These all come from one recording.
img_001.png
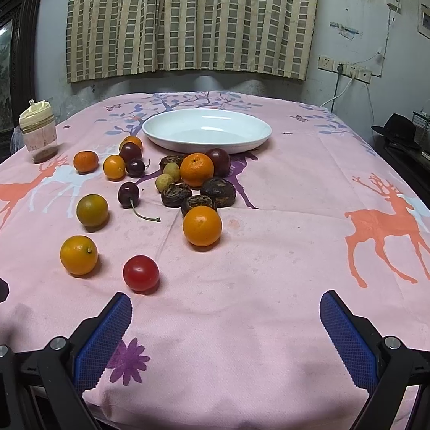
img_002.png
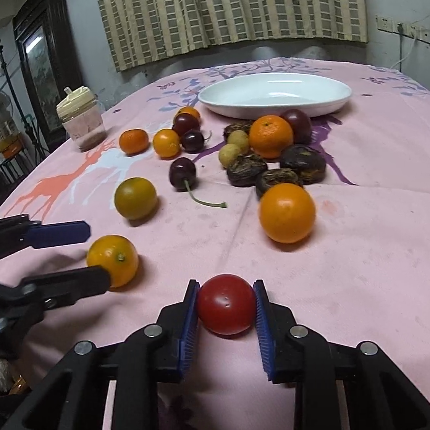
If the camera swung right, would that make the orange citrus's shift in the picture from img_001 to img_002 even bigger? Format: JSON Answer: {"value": "no"}
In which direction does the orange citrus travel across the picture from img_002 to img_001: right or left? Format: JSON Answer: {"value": "left"}
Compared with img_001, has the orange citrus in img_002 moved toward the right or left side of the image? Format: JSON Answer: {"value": "right"}
